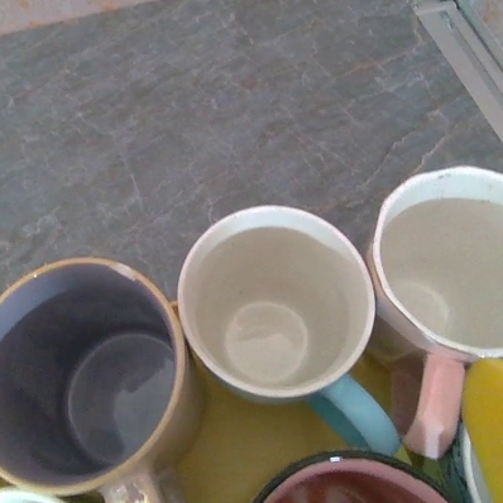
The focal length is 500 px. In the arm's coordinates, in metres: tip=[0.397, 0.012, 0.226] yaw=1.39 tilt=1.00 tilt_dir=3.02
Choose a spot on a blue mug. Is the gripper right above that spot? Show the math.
Blue mug: pixel (276, 288)
Going straight down, the gripper lands at: (251, 456)
Error right in the picture ≈ 0.019 m
Error up in the picture ≈ 0.086 m
Picture right, in the arm's axes = (cos(yaw), sin(yaw)) = (cos(1.39), sin(1.39)) = (0.180, 0.984)
Picture up, in the arm's axes = (-sin(yaw), cos(yaw)) = (-0.984, 0.180)
Move = error right × picture right + error up × picture up = 0.019 × (0.180, 0.984) + 0.086 × (-0.984, 0.180) = (-0.081, 0.034) m
Goal = tip + move = (0.397, 0.012) + (-0.081, 0.034) = (0.316, 0.046) m
Distance to move = √((-0.081)² + 0.034²) = 0.088 m
Lined up (within 0.02 m)? 0.088 ≥ 0.02, so no
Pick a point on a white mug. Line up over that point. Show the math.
White mug: pixel (475, 262)
Going straight down, the gripper lands at: (251, 456)
Error right in the picture ≈ 0.116 m
Error up in the picture ≈ 0.080 m
Picture right, in the arm's axes = (cos(yaw), sin(yaw)) = (cos(1.39), sin(1.39)) = (0.180, 0.984)
Picture up, in the arm's axes = (-sin(yaw), cos(yaw)) = (-0.984, 0.180)
Move = error right × picture right + error up × picture up = 0.116 × (0.180, 0.984) + 0.080 × (-0.984, 0.180) = (-0.058, 0.129) m
Goal = tip + move = (0.397, 0.012) + (-0.058, 0.129) = (0.339, 0.141) m
Distance to move = √((-0.058)² + 0.129²) = 0.141 m
Lined up before moving (within 0.02 m)? 0.141 ≥ 0.02, so no
